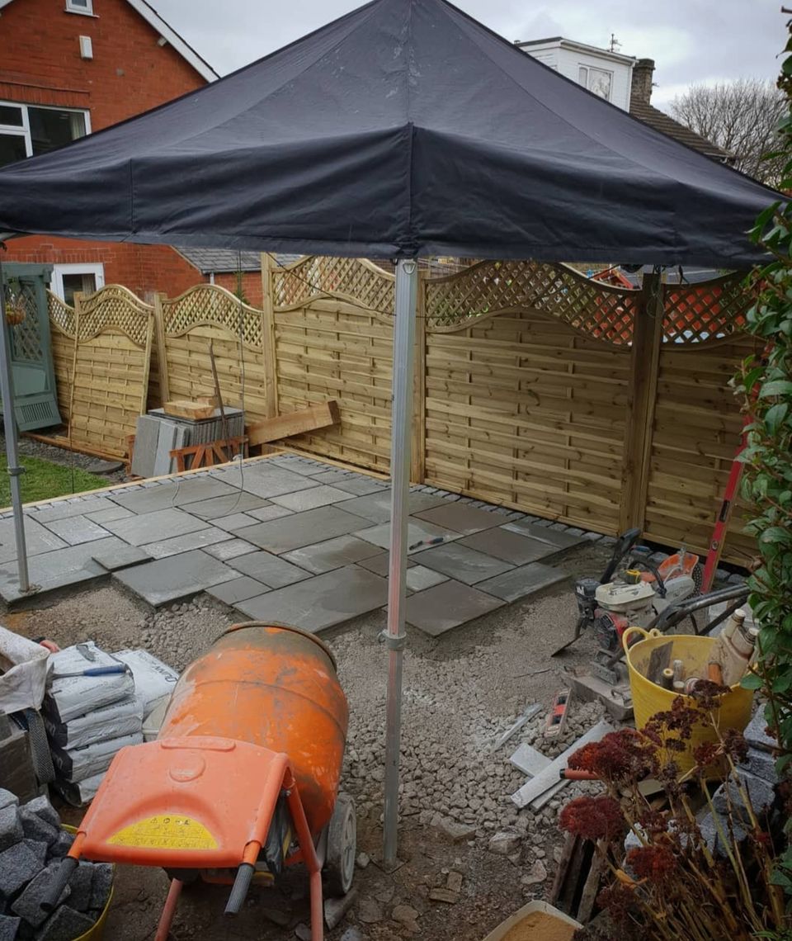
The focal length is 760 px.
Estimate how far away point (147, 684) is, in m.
3.45
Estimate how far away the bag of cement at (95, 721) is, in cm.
300.0
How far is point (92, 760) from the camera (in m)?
2.95
